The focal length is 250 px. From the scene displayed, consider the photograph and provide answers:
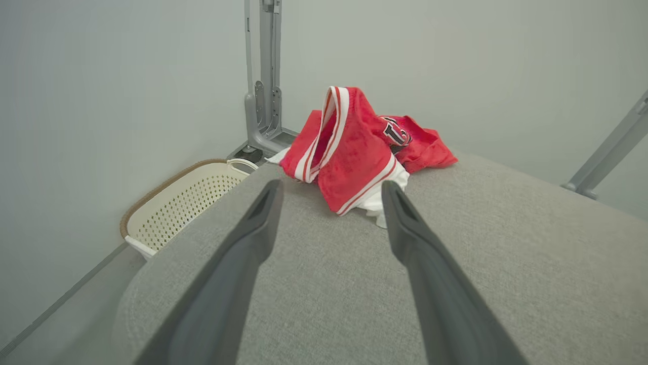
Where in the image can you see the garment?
(354, 147)

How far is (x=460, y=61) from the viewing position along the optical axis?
589 millimetres

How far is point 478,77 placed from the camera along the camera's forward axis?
59.3cm

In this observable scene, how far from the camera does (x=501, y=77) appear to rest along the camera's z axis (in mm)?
576

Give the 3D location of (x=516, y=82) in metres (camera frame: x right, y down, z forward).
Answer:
(0.461, -0.220, 0.572)

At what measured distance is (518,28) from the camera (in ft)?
1.705

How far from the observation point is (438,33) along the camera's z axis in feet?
1.888

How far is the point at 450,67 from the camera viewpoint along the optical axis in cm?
60.2

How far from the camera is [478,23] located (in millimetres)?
541

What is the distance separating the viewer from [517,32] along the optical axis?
20.64 inches
